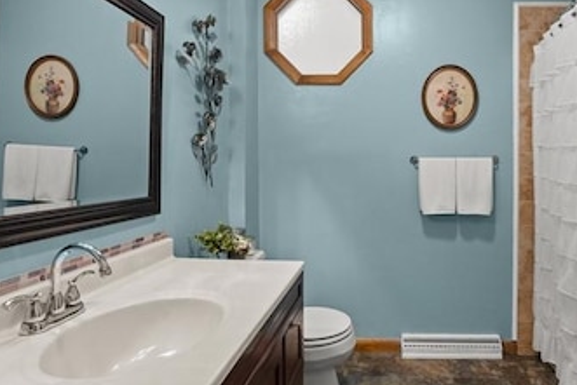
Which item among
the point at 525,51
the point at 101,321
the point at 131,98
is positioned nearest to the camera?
the point at 101,321

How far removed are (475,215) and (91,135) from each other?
1.99 m

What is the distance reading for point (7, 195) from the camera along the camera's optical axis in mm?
1118

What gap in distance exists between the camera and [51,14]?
1211 millimetres

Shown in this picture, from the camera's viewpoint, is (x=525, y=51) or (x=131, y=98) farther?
(x=525, y=51)

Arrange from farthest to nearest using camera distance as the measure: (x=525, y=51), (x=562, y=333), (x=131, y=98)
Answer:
(x=525, y=51) > (x=562, y=333) > (x=131, y=98)

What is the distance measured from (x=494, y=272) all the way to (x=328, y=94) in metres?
1.48

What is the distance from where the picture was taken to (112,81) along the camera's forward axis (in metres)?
1.46

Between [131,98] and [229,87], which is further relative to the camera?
[229,87]

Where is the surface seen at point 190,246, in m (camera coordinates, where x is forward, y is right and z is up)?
(1.95, -0.40, -0.23)

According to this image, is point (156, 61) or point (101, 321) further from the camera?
point (156, 61)

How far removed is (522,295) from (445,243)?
55 centimetres

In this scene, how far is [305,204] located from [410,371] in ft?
3.68

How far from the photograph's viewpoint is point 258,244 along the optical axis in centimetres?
263

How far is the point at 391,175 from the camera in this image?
2461mm

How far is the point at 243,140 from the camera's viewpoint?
2370 millimetres

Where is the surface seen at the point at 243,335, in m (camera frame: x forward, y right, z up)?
(0.97, -0.09, -0.31)

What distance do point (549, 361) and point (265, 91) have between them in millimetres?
2220

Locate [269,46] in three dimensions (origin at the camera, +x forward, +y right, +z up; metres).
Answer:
(2.53, -0.09, 0.89)

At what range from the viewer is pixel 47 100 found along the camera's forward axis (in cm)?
123

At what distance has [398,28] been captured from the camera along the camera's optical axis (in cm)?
239

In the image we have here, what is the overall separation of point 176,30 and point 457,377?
2206 mm

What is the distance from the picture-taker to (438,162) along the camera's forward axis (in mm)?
2326
